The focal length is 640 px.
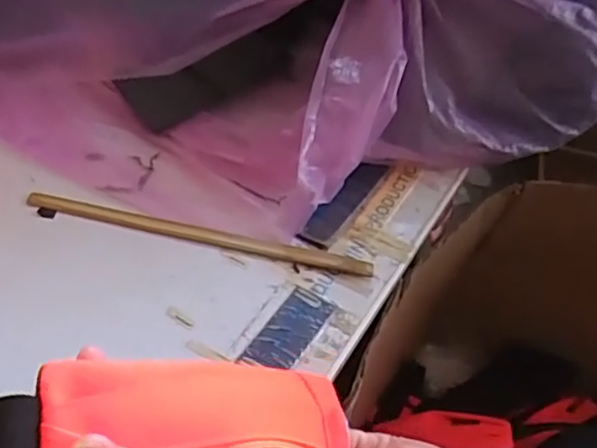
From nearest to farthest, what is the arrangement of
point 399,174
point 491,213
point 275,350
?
point 275,350, point 399,174, point 491,213

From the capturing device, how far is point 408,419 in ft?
3.83

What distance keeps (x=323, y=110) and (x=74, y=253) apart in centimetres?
26.7

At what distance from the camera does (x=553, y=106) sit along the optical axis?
2.178 feet

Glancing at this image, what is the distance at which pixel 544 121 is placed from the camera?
0.67m

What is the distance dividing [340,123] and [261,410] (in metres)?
0.33

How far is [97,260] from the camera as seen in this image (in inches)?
22.47

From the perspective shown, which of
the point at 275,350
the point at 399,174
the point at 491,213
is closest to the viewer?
the point at 275,350

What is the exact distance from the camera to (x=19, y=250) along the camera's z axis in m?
0.56

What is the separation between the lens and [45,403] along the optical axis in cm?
26.9

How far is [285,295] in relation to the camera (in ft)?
1.87

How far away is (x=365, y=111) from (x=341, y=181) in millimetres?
71

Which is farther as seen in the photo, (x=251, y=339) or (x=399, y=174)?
(x=399, y=174)

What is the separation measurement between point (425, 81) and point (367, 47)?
0.214 ft

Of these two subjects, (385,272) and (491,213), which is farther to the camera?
(491,213)

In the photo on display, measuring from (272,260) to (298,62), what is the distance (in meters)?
0.29

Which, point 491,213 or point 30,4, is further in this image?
point 491,213

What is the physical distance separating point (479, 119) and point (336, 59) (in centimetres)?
15.4

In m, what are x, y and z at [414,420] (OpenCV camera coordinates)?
(0.194, 0.345, 1.159)

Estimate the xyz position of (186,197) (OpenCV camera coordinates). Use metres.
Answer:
(-0.114, -0.027, 0.625)

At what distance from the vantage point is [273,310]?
1.828ft

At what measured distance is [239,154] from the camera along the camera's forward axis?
64.3 cm

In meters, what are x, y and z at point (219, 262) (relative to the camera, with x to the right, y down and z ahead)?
(-0.076, 0.036, 0.585)
